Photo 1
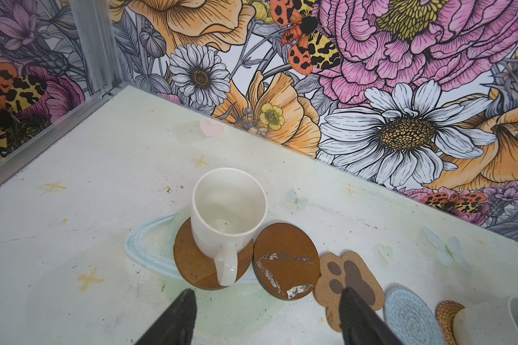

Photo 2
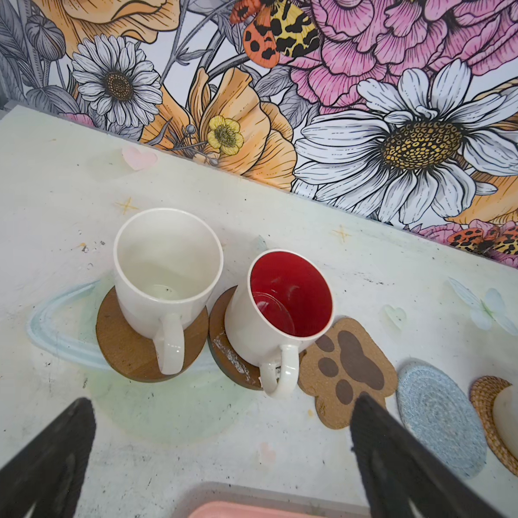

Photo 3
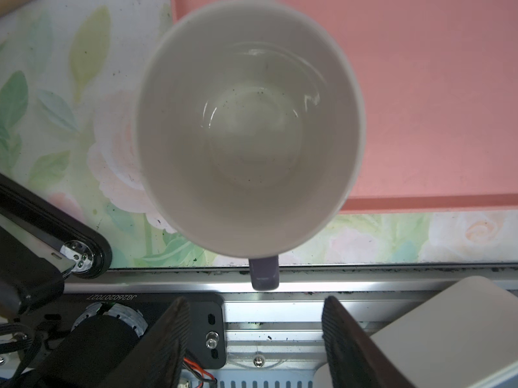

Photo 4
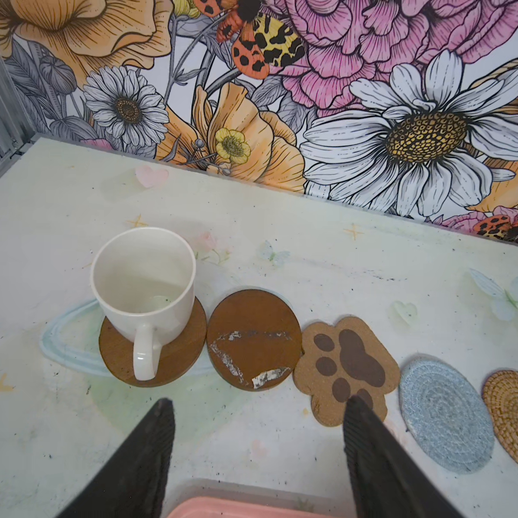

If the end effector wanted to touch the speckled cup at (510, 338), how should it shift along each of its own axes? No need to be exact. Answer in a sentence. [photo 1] Head 317 millimeters to the right, 209 millimeters down and 96 millimeters forward.
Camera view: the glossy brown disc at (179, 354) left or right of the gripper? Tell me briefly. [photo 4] Hmm, left.
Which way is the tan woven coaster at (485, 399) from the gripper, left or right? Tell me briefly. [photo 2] Right, no doubt.
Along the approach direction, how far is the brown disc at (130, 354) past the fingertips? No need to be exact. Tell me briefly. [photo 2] About 139 millimeters.
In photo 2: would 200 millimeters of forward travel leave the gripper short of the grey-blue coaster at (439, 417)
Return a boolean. False
